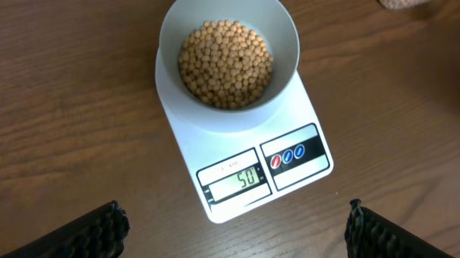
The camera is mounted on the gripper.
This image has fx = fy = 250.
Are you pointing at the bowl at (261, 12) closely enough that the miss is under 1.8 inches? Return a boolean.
false
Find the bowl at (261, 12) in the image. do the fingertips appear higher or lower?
In the image, the fingertips appear lower than the bowl at (261, 12).
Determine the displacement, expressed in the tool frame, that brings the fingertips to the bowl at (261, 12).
The hand-frame displacement from the fingertips to the bowl at (261, 12) is 0.9 inches to the right, 2.9 inches up and 7.5 inches forward.
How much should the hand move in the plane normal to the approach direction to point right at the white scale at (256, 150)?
It's 0.7 inches to the right and 2.4 inches down in the gripper's frame.
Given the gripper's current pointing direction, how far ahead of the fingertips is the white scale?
About 6.3 inches.
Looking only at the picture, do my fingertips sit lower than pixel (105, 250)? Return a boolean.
False.
